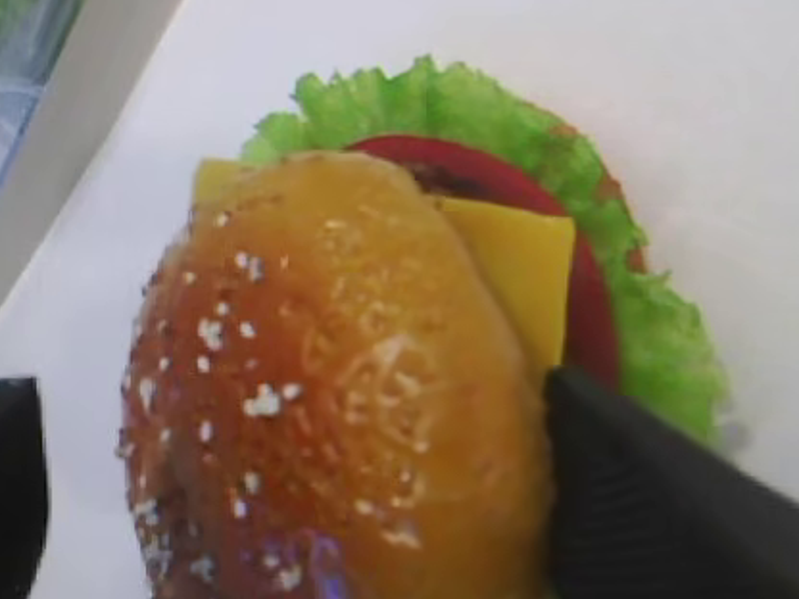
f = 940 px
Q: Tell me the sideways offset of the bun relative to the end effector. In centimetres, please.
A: 0.5cm right
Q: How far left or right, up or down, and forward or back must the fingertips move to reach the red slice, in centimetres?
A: 3.3cm right, then 2.2cm up, then 6.8cm forward
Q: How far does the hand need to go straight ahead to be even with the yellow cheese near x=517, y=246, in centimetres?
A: Around 3.4cm
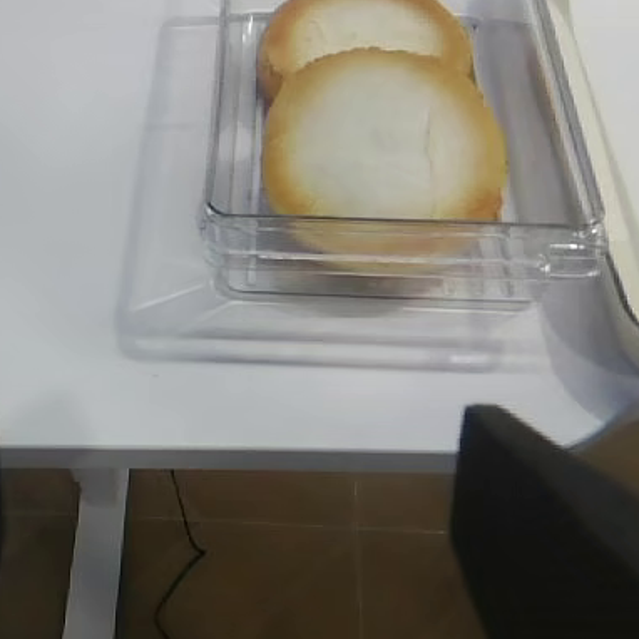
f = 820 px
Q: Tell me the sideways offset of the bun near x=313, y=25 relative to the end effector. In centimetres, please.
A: 4.7cm right
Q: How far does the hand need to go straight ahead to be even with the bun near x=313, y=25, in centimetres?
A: Around 30.0cm
